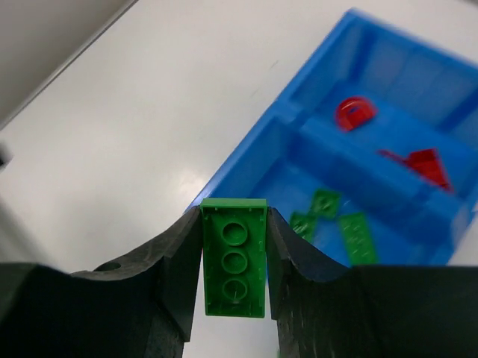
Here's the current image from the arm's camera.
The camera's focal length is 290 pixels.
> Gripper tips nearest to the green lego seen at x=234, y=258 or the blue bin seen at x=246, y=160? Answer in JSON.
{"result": "green lego"}
